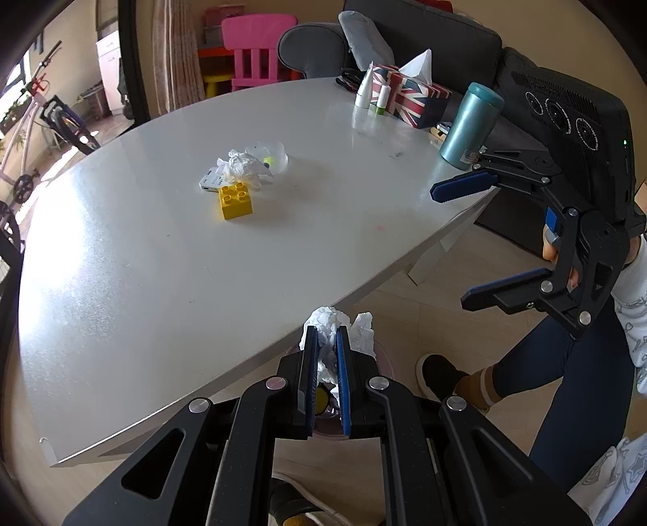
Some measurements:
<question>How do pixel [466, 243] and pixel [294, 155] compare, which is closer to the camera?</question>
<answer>pixel [294, 155]</answer>
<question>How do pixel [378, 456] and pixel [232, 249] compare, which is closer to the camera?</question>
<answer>pixel [232, 249]</answer>
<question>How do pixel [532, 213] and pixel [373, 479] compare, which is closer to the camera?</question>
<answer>pixel [373, 479]</answer>
